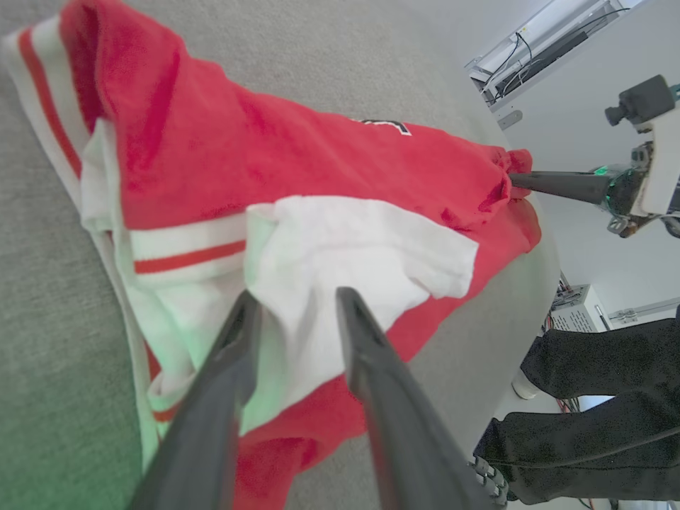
[request] Distance of the garment located at column 273, row 142 from the lens? Answer in m. Leave out the unit.
[reply] 0.166
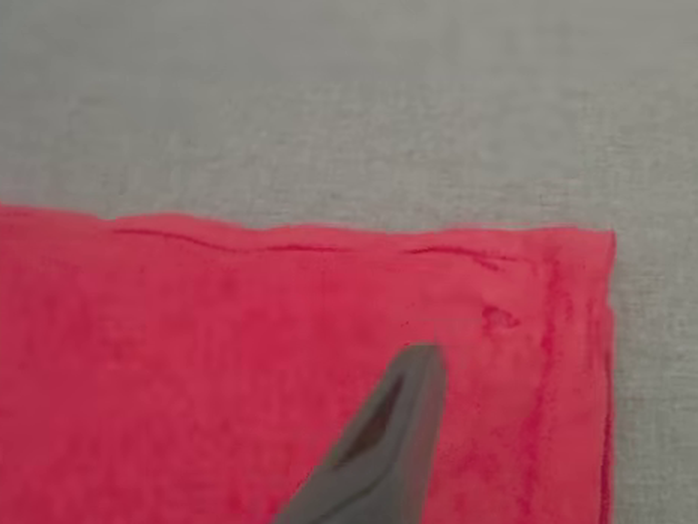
[request] Distance of the red hem located at column 69, row 418 from the lens? Answer in m. Leave out the unit.
[reply] 0.206
